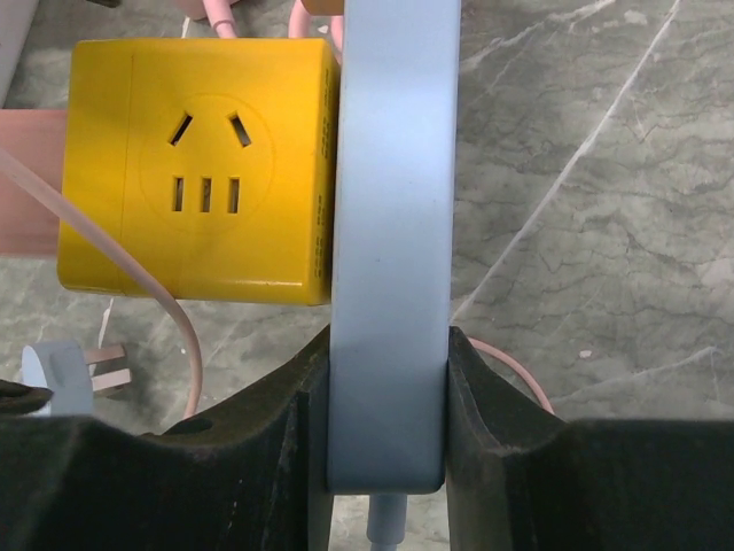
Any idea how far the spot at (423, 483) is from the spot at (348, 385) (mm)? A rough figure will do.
28
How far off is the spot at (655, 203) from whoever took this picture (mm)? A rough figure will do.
184
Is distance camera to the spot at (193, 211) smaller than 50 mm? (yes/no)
no
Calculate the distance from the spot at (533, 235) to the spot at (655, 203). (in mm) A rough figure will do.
48
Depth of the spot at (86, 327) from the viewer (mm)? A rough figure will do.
248
